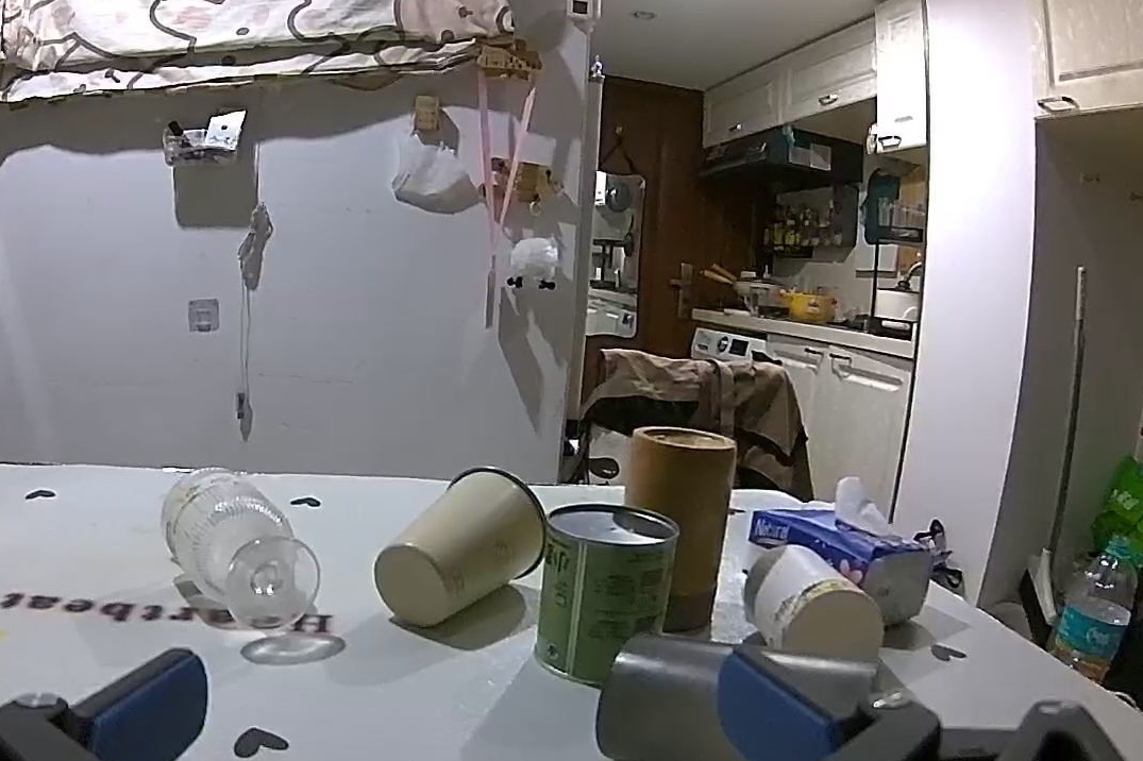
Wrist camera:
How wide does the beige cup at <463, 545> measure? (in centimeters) 6.7 cm or so.
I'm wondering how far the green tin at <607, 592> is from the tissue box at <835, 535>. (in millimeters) Looks like 201 mm.
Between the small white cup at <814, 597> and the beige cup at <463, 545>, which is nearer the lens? The nearer one is the small white cup.
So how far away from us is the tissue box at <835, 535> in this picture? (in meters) I'd say 0.494 m.
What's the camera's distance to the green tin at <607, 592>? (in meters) Looks like 0.399 m.
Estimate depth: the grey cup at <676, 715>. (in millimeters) Looks like 305 mm.
